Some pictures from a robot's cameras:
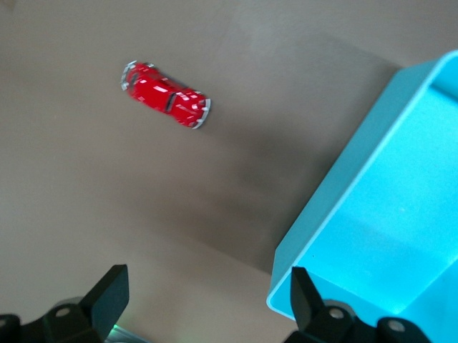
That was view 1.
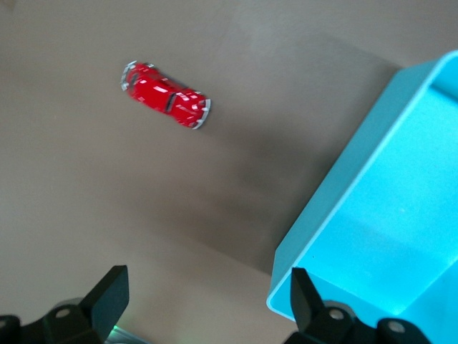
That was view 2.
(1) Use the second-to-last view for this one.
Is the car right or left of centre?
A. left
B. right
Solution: A
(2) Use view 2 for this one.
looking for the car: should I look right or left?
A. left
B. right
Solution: A
